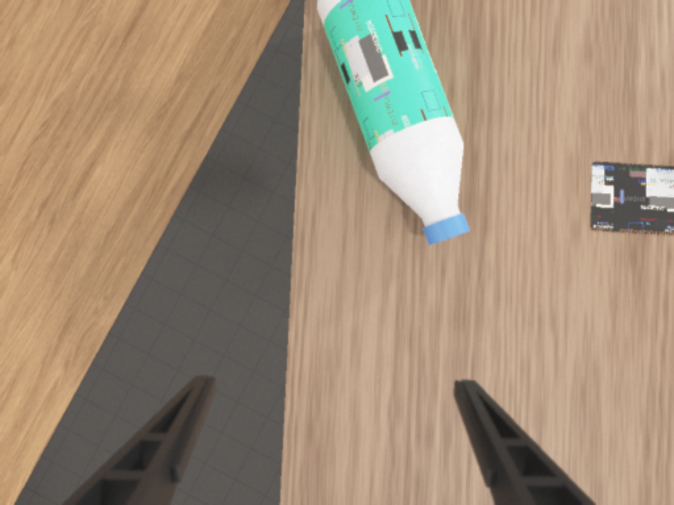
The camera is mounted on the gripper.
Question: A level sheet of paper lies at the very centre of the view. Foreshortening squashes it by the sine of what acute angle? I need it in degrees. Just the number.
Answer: 86

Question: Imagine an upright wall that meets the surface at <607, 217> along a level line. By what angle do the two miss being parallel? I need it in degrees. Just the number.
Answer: 90

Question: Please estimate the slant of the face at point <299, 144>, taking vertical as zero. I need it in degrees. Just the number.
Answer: 88

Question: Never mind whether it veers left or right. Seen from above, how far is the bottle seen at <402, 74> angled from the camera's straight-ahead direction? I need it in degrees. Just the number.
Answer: 25

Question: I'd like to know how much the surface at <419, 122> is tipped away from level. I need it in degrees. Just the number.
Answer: 1

